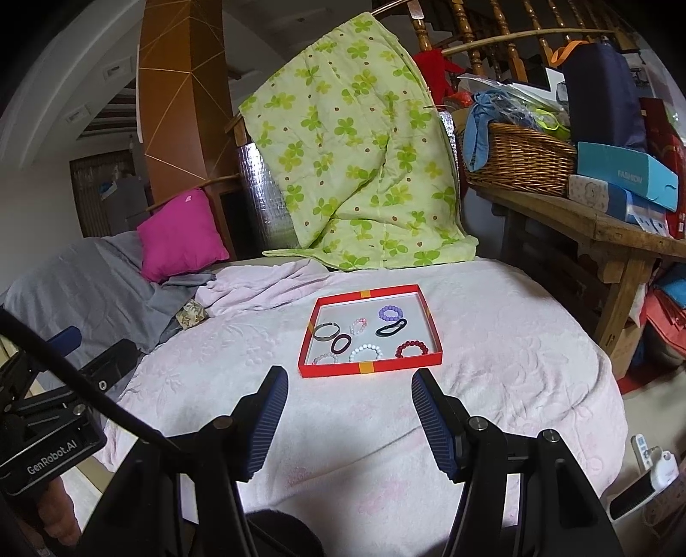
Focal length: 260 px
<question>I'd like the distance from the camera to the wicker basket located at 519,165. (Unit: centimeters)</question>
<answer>about 59.9 cm</answer>
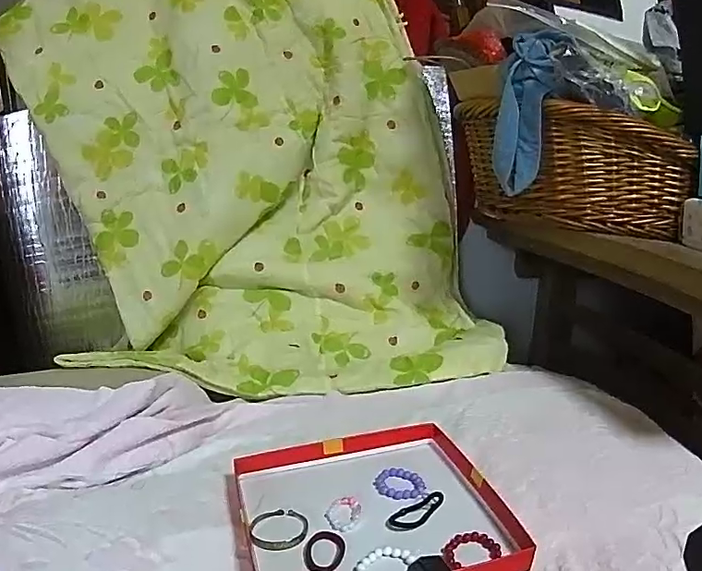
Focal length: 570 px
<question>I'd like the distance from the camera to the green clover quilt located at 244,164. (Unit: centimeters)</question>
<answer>about 109.9 cm</answer>
